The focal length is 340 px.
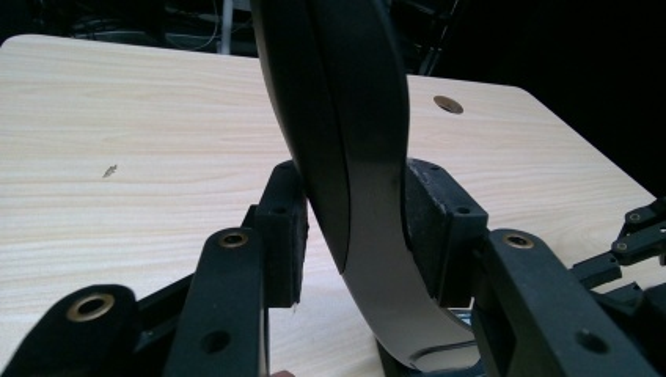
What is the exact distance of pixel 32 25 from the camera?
1.141m

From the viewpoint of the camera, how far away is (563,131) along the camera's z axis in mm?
586

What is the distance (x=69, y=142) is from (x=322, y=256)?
23.2cm

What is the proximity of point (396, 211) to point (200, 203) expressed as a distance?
8.75 inches

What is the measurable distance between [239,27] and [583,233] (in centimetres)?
182.1

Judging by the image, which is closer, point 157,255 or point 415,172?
point 415,172

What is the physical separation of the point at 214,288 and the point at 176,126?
311 millimetres

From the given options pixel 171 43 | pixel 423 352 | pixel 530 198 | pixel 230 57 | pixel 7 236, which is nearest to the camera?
pixel 423 352

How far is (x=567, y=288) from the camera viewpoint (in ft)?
0.199

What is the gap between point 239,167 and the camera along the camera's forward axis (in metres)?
0.316

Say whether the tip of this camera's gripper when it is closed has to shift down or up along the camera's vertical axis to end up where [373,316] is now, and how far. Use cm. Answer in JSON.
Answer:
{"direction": "down", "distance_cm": 4.5}

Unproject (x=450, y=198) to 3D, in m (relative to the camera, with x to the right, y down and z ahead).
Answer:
(0.029, 0.003, 0.085)

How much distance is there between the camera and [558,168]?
483 millimetres

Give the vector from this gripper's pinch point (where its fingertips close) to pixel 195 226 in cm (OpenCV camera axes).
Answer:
(-11.4, 2.7, 14.8)

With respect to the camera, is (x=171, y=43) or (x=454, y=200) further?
(x=171, y=43)

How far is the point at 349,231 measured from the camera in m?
0.095

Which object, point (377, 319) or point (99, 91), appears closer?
point (377, 319)

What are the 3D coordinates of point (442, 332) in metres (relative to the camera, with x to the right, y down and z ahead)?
(0.044, 0.058, 0.136)

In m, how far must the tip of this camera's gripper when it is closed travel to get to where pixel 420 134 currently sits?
0.358

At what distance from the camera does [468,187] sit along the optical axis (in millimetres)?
391

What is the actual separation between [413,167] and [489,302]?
43 millimetres

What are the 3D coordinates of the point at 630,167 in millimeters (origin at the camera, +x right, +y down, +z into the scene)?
(856, -61, 972)

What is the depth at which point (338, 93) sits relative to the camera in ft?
0.240

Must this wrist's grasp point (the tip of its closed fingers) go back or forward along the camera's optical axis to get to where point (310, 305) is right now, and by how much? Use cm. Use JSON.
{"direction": "forward", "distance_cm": 12.9}

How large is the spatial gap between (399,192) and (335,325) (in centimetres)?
17.4

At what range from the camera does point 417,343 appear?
145 mm

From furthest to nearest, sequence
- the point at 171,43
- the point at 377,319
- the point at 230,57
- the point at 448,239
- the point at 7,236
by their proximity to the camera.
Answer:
the point at 171,43, the point at 230,57, the point at 7,236, the point at 377,319, the point at 448,239
